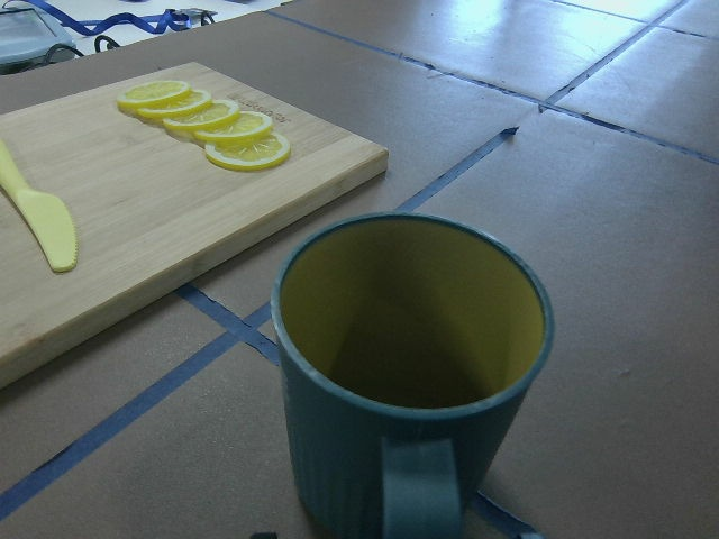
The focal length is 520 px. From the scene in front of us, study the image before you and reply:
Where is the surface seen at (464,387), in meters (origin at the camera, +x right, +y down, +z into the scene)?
(0.042, 0.046, 0.208)

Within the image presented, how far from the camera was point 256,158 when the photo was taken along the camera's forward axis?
1.174 feet

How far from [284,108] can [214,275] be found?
0.194m

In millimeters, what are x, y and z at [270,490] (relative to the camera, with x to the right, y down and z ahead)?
(-35, 85, 204)

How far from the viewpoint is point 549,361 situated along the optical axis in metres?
0.263

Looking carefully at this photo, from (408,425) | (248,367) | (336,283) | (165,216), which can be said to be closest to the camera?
(408,425)

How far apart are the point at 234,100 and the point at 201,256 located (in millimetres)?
201

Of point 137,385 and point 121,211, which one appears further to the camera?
point 121,211

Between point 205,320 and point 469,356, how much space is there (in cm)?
13.9

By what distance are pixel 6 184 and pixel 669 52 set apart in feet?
2.424

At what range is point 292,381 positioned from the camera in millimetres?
146

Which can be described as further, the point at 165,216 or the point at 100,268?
the point at 165,216

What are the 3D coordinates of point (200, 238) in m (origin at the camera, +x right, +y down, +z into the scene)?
(-0.090, -0.019, 0.295)

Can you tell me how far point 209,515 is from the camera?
0.195 metres

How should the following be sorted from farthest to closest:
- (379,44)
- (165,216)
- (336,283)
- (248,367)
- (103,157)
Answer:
(379,44), (103,157), (165,216), (248,367), (336,283)

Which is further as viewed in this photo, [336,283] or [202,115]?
[202,115]

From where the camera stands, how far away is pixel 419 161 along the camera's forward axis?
0.409 meters

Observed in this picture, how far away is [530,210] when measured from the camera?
0.366 m

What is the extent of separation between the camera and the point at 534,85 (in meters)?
0.546

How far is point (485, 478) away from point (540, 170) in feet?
0.895

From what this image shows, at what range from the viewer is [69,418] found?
0.727ft

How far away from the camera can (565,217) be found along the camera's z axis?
1.186 ft

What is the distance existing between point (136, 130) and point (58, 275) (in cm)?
16.2
